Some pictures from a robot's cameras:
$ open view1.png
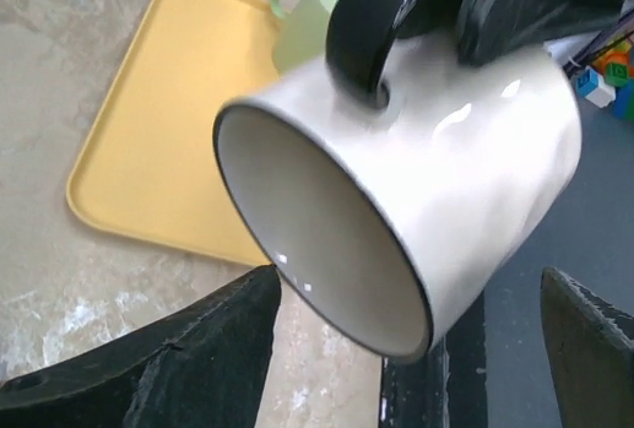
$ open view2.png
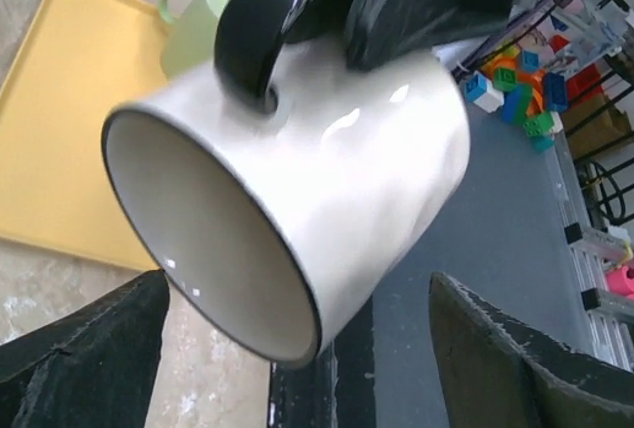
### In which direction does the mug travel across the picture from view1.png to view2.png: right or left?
left

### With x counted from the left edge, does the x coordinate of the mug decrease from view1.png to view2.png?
yes

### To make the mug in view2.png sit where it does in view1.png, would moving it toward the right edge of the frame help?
yes

